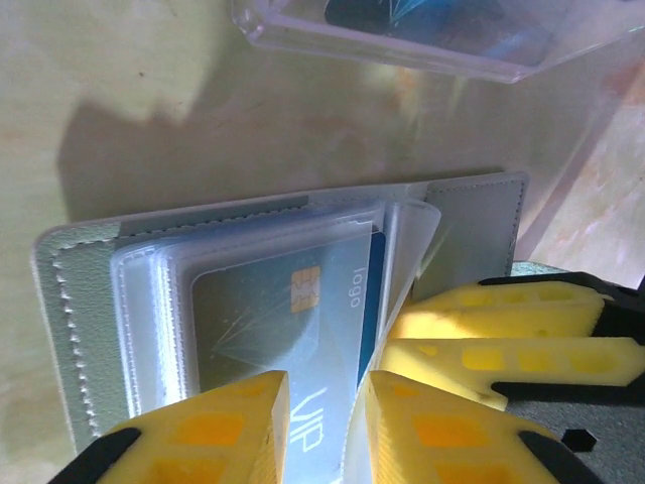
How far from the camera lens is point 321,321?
0.10 meters

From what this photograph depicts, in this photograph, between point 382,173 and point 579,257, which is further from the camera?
point 579,257

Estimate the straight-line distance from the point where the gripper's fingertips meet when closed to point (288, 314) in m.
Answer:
0.01

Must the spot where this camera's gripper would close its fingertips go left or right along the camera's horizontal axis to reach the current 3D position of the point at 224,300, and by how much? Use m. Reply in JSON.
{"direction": "left", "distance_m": 0.022}

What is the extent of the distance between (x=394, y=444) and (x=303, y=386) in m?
0.05

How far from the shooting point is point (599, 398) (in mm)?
79

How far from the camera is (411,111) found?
11.5 centimetres

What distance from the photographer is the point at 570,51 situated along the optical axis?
0.15 meters

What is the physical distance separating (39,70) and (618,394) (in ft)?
0.40

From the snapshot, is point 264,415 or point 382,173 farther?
point 382,173

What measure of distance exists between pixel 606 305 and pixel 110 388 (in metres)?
0.13

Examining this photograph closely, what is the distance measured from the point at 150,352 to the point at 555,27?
0.17 meters

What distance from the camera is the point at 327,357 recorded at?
110 mm

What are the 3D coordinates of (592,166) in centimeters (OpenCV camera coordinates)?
(13.7, -3.8, 20.0)

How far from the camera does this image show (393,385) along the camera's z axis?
0.08 meters

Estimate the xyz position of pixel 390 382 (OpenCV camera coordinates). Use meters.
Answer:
(0.014, 0.029, 0.082)

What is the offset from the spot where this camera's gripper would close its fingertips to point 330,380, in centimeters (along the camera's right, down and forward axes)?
(0.1, 1.0, 1.8)

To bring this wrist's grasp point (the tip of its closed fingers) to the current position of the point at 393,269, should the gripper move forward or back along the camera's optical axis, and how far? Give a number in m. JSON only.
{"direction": "forward", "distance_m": 0.023}

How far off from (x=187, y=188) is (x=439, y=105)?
0.08 metres

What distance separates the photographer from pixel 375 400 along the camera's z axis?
7.9 cm

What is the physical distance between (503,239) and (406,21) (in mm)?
100

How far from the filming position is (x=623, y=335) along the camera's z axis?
0.11 metres

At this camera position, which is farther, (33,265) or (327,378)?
(327,378)

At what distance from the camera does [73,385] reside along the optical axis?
8.3 centimetres

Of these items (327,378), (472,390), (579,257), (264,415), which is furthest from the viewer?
(579,257)

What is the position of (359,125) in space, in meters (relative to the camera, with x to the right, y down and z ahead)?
(0.010, -0.031, 0.105)

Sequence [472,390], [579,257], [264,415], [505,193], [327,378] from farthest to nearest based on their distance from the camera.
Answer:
[579,257] > [505,193] > [327,378] > [472,390] > [264,415]
